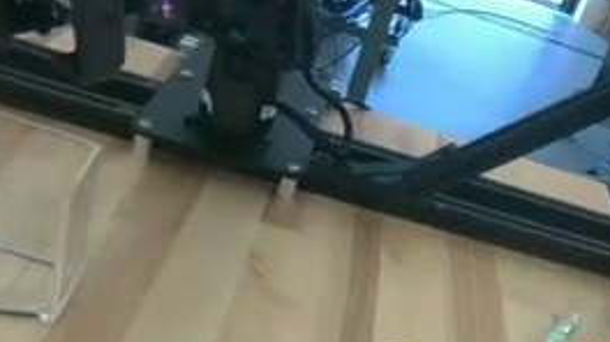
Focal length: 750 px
Question: The spot at x=31, y=280 or the spot at x=139, y=211: which one is farther away from the camera?
Answer: spot at x=139, y=211

Question: The spot at x=125, y=329 or the spot at x=437, y=259: which one is farther away from the camera?
Answer: spot at x=437, y=259

Question: The spot at x=257, y=82 or the spot at x=333, y=303: which one is farther away from the camera?
Answer: spot at x=257, y=82

